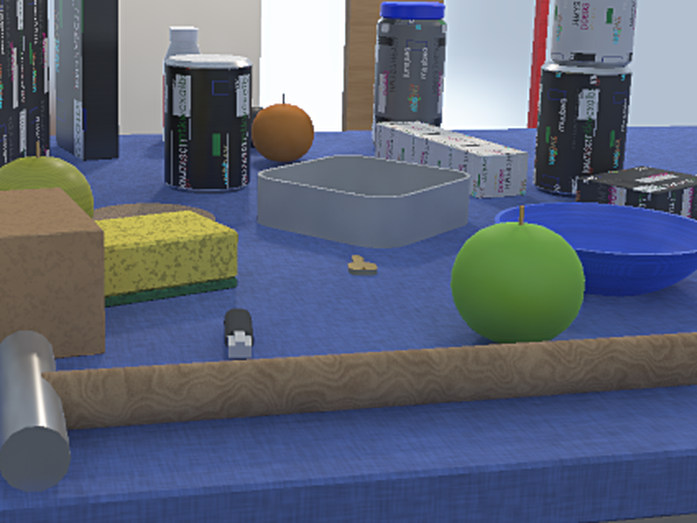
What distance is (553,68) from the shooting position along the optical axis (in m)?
0.971

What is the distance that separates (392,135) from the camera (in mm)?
1092

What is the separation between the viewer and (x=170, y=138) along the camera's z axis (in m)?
0.945

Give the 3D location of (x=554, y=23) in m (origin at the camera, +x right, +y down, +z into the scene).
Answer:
(0.173, -0.199, 0.972)

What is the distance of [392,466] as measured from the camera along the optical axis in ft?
1.539

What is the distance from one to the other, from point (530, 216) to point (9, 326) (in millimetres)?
373

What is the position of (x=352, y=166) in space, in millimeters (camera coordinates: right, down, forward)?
(3, -78, 944)

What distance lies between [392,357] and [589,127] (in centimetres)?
50.5

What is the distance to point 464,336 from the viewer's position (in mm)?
628

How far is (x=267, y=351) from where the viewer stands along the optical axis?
1.938 ft

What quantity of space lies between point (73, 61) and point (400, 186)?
1.178 feet

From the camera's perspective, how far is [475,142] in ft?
3.361

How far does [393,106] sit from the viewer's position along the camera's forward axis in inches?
45.14

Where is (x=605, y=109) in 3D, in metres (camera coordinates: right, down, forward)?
(0.211, -0.126, 0.962)

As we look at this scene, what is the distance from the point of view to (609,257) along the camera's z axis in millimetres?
671
